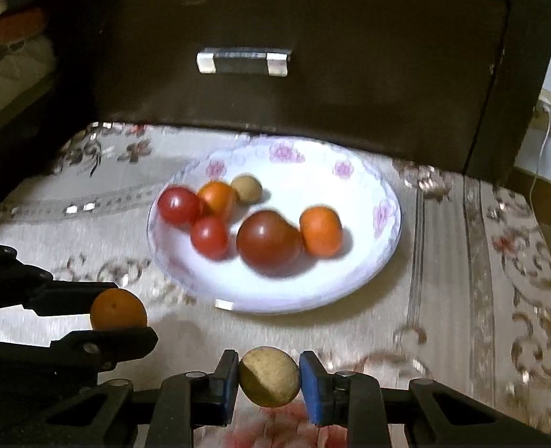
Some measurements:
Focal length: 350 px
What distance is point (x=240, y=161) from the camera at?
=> 30.7 cm
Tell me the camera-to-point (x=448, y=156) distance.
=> 30.8 cm
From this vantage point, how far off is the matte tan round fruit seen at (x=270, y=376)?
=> 12.2 cm
